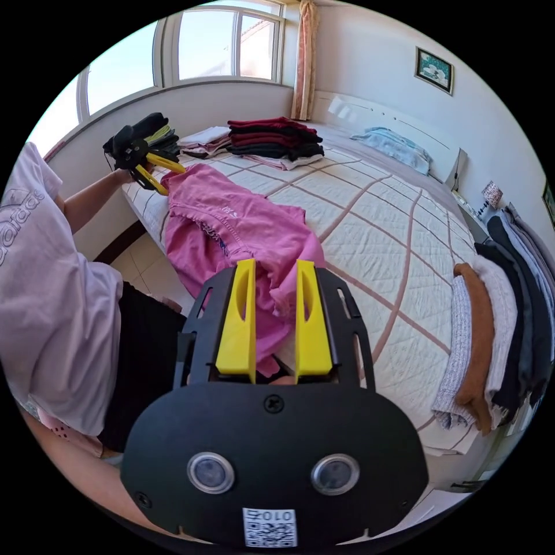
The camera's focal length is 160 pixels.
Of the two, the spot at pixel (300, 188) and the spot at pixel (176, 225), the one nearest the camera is the spot at pixel (176, 225).
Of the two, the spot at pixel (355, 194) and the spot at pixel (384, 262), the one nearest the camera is the spot at pixel (384, 262).
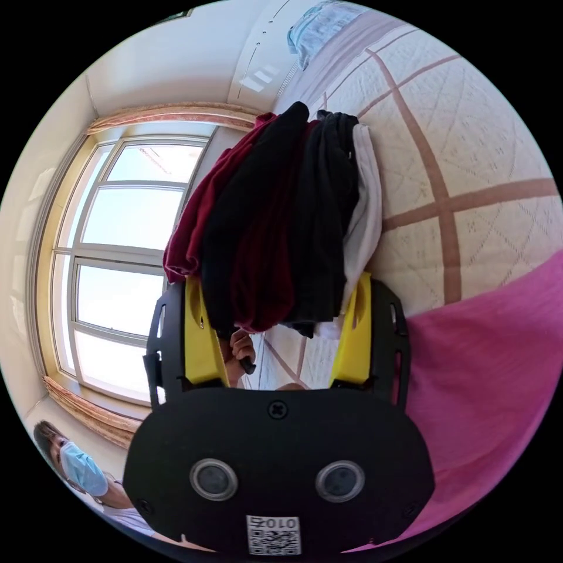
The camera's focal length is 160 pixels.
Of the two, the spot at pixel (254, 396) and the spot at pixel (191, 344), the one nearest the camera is the spot at pixel (254, 396).
